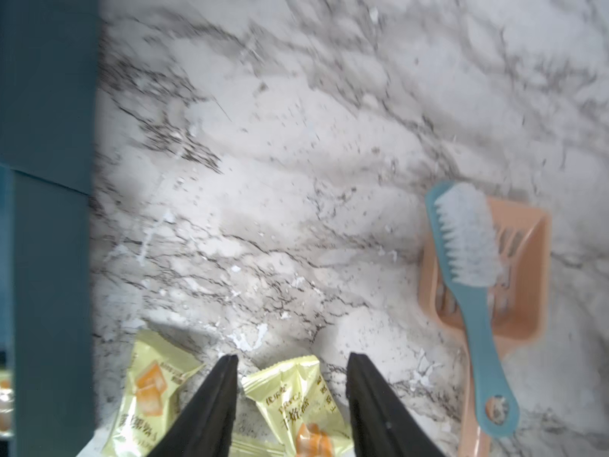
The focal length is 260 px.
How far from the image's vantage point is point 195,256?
0.184 m

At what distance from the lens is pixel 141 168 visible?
7.24 inches

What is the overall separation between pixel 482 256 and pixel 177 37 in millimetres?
270

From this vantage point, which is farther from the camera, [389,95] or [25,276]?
[389,95]

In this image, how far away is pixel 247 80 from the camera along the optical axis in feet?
0.663

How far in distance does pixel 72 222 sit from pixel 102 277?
0.141ft

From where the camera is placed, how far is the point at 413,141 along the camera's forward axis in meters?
0.218

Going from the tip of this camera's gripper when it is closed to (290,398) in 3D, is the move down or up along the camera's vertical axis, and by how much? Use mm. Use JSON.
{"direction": "down", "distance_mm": 49}

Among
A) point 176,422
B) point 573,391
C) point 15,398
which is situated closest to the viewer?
point 176,422

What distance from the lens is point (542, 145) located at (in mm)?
235

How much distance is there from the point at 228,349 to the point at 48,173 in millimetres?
150

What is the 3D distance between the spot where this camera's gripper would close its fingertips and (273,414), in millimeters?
86

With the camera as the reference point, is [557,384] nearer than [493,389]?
No

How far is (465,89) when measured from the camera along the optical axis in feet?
0.751

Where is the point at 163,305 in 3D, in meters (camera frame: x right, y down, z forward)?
(-0.102, 0.052, 0.177)

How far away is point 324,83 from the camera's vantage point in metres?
0.211

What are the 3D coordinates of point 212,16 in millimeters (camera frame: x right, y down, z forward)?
(-75, -162, 203)

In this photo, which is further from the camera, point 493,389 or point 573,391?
point 573,391

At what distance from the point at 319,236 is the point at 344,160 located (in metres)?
0.061

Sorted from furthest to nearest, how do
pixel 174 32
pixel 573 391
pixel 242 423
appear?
pixel 573 391
pixel 174 32
pixel 242 423

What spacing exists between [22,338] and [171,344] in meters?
0.075

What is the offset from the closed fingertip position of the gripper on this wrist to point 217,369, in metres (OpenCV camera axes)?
(-0.023, -0.005, -0.010)

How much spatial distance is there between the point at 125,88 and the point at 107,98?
1.5 cm

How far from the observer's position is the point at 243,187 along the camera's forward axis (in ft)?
0.635

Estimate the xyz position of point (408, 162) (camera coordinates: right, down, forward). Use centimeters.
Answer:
(8.3, -5.0, 21.5)

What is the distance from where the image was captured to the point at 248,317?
18.4cm

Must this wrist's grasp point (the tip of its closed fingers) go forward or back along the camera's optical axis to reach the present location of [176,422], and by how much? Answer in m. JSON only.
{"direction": "back", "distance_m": 0.030}
